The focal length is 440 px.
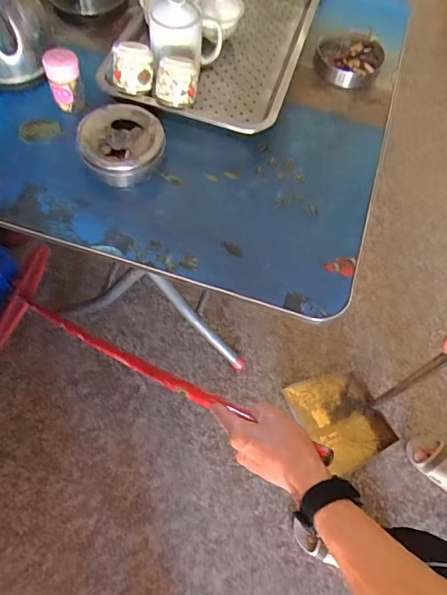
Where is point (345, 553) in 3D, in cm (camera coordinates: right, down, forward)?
(10.4, 22.1, 37.5)

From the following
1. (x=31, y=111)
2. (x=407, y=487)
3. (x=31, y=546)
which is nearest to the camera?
(x=31, y=111)

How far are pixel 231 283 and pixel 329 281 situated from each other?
5.39 inches

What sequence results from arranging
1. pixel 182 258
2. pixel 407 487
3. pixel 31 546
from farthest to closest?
1. pixel 407 487
2. pixel 31 546
3. pixel 182 258

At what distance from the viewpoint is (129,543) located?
1.05 metres

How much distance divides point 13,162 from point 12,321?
634 millimetres

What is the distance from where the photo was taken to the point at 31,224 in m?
0.61

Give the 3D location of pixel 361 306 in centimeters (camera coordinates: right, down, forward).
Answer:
(43.0, 3.1, 140.6)

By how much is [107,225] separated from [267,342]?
80.5cm

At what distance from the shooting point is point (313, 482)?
0.43 meters

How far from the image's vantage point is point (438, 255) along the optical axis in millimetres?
1492

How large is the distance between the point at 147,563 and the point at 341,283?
867mm

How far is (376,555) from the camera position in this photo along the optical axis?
366 millimetres

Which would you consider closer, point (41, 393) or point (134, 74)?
point (134, 74)

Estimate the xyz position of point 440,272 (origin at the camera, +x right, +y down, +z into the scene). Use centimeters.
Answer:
(69.3, -7.6, 145.6)

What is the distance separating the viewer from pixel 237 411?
0.56 metres

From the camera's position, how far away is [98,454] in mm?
1131

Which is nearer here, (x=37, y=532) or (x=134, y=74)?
(x=134, y=74)

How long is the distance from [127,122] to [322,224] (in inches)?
12.84

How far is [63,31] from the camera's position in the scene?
78.5cm

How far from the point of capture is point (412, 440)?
122.5 centimetres

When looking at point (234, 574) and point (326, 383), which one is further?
point (326, 383)

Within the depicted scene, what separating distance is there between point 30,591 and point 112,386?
20.54 inches
